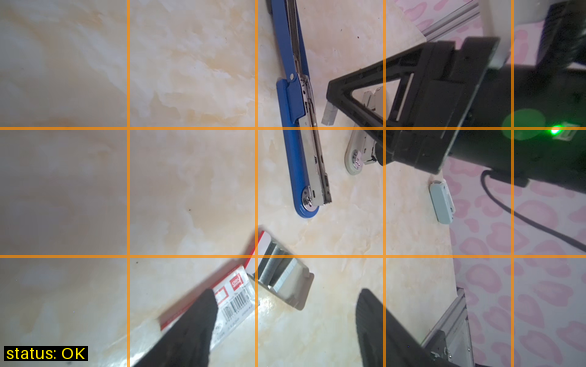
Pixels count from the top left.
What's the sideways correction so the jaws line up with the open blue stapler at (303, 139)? 23 millimeters right
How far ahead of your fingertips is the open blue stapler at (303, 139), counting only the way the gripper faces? 165 millimeters
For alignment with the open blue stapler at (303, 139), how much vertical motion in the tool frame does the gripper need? 24 millimeters up
